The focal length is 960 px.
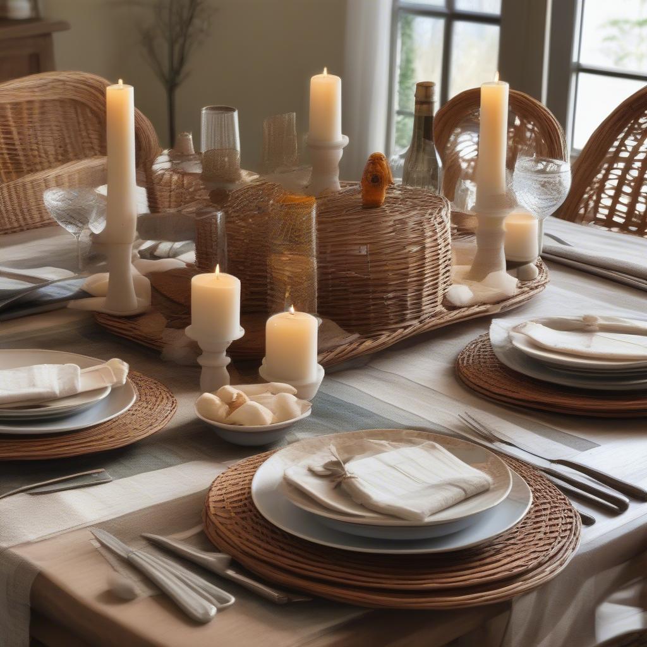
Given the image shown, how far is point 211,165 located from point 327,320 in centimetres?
32

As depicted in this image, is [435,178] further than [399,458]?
Yes

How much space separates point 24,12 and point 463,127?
8.00 feet

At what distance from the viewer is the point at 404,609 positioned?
0.67 metres

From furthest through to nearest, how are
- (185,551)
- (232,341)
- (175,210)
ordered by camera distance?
(175,210) > (232,341) > (185,551)

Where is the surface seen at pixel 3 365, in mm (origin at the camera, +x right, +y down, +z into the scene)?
(-353, 46, 1060)

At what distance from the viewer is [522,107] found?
5.92ft

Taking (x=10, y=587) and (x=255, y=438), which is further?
(x=255, y=438)

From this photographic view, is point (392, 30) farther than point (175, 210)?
Yes

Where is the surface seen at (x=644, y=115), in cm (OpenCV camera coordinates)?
(66, -43, 197)

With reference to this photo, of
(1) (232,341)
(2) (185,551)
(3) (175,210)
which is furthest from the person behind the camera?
(3) (175,210)

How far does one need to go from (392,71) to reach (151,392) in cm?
293

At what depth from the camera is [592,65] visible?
3.03 metres

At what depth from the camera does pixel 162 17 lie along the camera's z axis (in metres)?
4.38

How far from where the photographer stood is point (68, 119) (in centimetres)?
211

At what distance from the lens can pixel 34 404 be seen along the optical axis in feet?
3.05

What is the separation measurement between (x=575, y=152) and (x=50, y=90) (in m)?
1.84

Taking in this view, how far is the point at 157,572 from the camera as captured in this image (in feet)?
2.27

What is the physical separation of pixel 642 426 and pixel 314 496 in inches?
17.4

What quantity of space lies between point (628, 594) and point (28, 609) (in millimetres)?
492

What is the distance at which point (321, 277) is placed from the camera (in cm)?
116

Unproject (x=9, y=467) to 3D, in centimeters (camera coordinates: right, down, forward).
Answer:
(-29, 13, 87)

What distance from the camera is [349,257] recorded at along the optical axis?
1144mm
